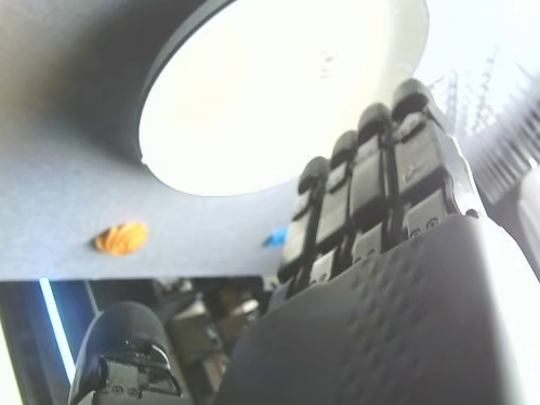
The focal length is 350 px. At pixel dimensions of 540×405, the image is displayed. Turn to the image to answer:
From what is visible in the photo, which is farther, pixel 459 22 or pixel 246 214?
pixel 246 214

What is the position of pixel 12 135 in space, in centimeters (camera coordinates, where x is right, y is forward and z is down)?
(-12.6, 19.2, -3.2)

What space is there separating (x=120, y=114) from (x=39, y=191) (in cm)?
7.6

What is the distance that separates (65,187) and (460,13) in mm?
310

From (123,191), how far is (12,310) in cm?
38.1

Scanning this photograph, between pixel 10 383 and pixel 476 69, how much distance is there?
664 millimetres

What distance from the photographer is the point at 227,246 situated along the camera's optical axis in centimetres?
49.2

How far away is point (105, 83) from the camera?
19.1 centimetres

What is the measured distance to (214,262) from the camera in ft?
1.735

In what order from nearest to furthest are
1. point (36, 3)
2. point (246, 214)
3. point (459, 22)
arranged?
point (36, 3) < point (459, 22) < point (246, 214)

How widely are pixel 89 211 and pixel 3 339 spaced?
0.347 m

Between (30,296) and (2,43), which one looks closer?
(2,43)

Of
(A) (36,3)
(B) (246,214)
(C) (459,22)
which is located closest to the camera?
(A) (36,3)

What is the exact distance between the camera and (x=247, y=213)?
1.394ft

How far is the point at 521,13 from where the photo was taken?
304mm

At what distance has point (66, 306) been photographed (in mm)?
585

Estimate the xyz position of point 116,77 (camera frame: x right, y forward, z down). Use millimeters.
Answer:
(-75, 191, -62)

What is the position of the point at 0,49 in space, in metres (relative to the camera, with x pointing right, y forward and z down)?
(-0.105, 0.154, -0.060)

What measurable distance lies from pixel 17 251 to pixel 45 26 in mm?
192

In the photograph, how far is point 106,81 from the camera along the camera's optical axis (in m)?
0.190

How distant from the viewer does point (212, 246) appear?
0.465 metres

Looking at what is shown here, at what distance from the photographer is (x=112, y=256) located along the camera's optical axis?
0.362 m

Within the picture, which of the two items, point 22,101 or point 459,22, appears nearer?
point 22,101
